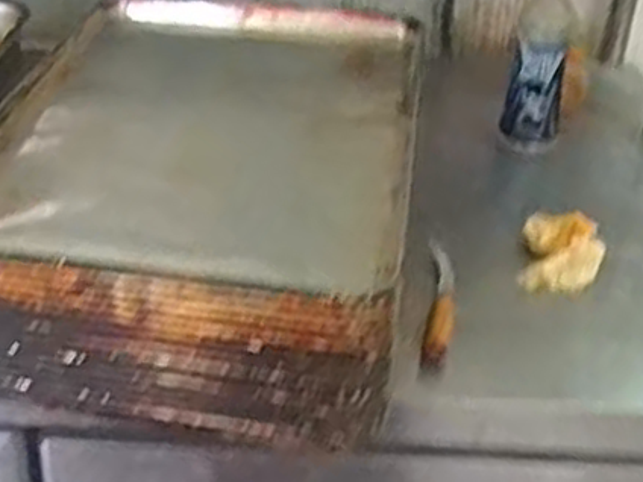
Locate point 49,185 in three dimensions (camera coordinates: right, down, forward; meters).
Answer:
(-0.262, -0.053, 0.951)

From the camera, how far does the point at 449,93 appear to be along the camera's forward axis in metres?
1.629

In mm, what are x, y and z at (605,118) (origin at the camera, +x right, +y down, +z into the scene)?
(406, -178, 1535)

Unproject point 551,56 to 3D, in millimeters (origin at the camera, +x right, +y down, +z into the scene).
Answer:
(264, -216, 1229)

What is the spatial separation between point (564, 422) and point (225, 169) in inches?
15.86

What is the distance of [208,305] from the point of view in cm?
75.4

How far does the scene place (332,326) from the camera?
74.9 cm

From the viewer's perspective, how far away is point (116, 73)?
1149 mm

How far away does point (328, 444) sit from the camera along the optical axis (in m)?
0.819

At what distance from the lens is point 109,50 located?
3.937 ft

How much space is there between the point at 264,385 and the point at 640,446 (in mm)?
359

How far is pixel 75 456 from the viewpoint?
36.73 inches

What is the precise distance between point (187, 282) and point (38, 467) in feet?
1.040

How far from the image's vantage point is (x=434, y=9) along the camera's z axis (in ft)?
5.135

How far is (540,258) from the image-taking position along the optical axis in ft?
3.529

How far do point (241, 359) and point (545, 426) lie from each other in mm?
300
